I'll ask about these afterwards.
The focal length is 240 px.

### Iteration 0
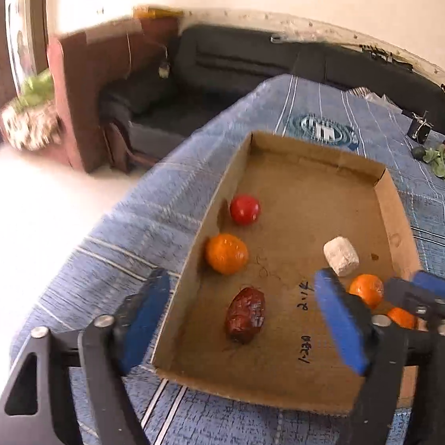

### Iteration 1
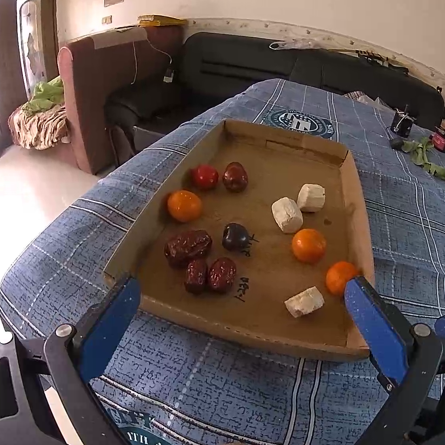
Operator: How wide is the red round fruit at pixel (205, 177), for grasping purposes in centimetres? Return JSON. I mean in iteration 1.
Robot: {"estimate_cm": 3.1}
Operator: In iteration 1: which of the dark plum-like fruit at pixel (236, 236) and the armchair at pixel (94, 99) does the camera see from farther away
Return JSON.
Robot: {"estimate": "armchair"}
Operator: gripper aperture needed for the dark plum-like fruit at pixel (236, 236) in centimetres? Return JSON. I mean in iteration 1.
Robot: {"estimate_cm": 2.5}
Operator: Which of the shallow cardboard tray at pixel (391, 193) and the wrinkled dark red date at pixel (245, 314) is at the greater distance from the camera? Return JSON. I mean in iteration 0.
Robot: {"estimate": "shallow cardboard tray"}
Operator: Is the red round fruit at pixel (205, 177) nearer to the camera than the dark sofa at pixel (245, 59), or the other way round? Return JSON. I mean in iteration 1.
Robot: {"estimate": "red round fruit"}
